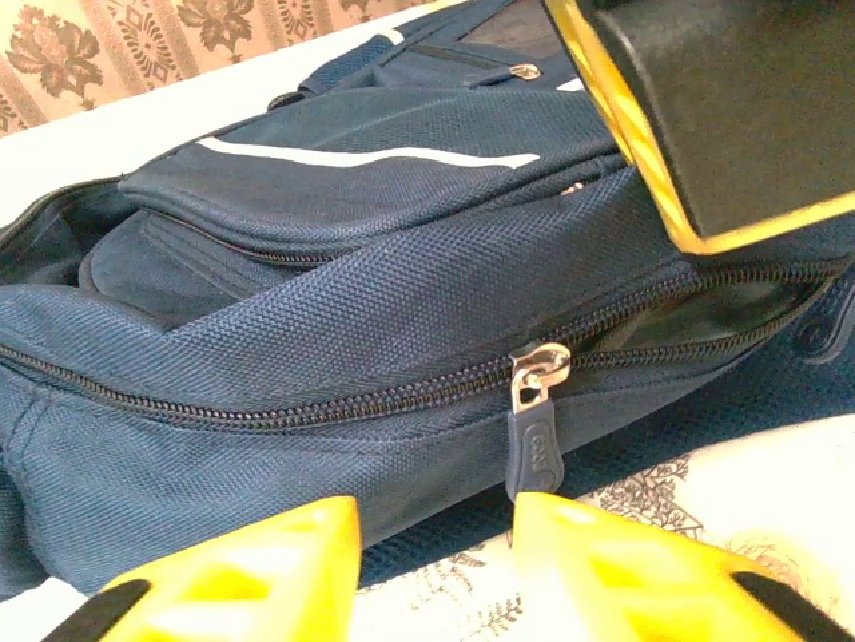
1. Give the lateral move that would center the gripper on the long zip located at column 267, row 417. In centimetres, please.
Compared with the fingertips, the long zip located at column 267, row 417 sits off to the side by 4 cm left.
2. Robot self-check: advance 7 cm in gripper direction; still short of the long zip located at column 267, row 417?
nope
